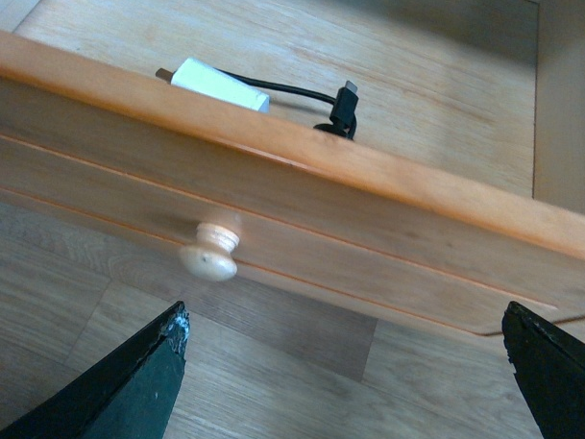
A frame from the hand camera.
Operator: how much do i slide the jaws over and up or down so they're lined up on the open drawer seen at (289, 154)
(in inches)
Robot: Left by 0.5 in, up by 1.4 in.
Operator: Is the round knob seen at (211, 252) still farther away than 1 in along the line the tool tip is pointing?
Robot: Yes.
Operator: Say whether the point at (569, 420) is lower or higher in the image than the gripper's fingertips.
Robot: Lower.
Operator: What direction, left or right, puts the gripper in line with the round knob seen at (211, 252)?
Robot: Left.
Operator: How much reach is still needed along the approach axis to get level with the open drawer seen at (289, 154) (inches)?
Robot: 0.8 in.
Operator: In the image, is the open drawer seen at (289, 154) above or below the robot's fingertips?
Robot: Above.
